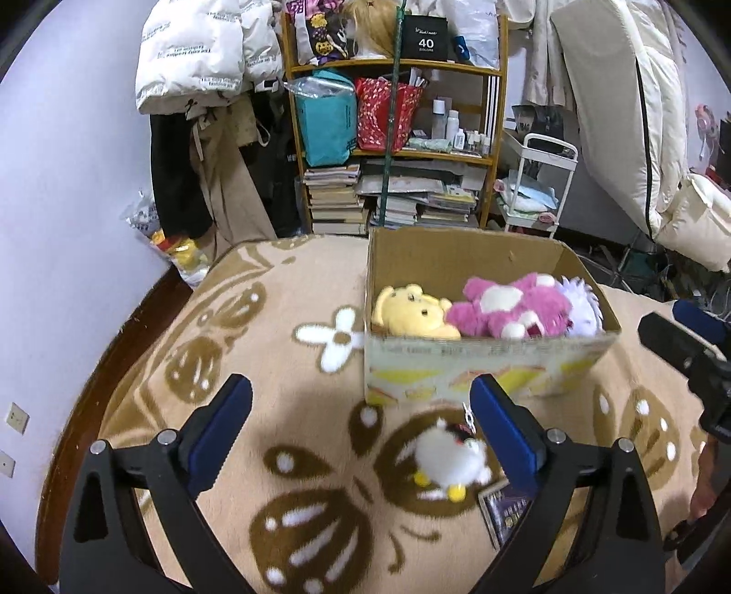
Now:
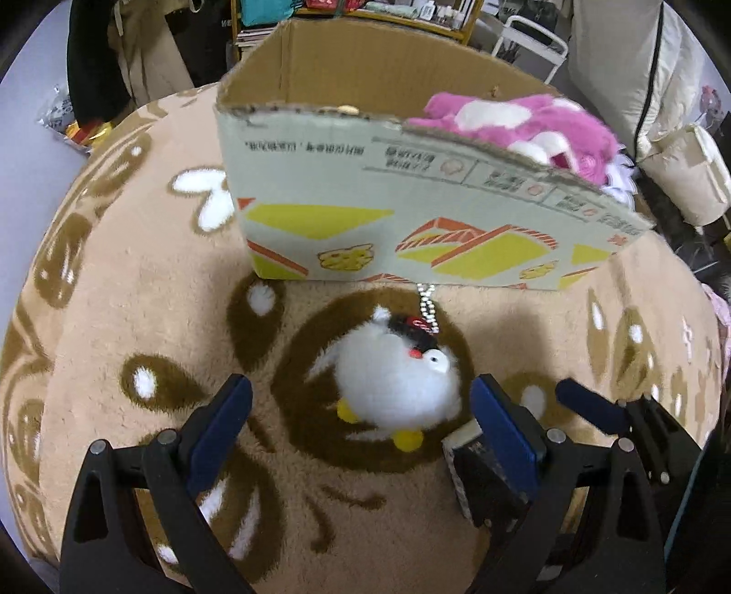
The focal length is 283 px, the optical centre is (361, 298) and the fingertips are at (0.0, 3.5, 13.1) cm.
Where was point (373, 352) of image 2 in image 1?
[436, 444]
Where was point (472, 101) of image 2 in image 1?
[490, 287]
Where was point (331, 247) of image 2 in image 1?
[412, 387]
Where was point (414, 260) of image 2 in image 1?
[459, 390]
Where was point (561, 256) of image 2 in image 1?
[553, 373]
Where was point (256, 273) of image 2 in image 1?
[366, 401]
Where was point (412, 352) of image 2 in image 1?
[458, 443]
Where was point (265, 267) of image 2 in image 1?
[373, 398]
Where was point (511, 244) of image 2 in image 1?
[515, 375]
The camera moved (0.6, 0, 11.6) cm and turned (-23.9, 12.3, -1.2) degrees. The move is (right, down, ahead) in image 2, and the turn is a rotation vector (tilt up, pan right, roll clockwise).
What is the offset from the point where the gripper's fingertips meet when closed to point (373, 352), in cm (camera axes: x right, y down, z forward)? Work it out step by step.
In image 1: (436, 444)
Lens distortion: too large to triangulate
Depth ≈ 12.5 cm
Right of the camera = (x - centre x) * depth / focal length = (373 - 361) * 12.5 / 283 = 0.5 cm
Down from the camera = (y - centre y) * depth / focal length = (352 - 298) * 12.5 / 283 = 2.4 cm
From the fingertips = (right, down, depth) - fingertips = (0.5, 2.4, 12.5) - (0.0, 3.5, 13.1) = (0.5, -1.1, -0.6) cm
Between the fingers? maybe
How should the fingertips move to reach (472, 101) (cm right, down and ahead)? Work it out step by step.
In image 1: (490, 287)
Lens distortion: too large to triangulate
Depth ≈ 12.1 cm
Right of the camera ≈ 6.2 cm
Down from the camera ≈ -11.0 cm
From the fingertips = (right, down, depth) - fingertips = (6.2, -11.0, 12.1) - (0.0, 3.5, 13.1) = (6.2, -14.5, -1.0) cm
Between the fingers? no
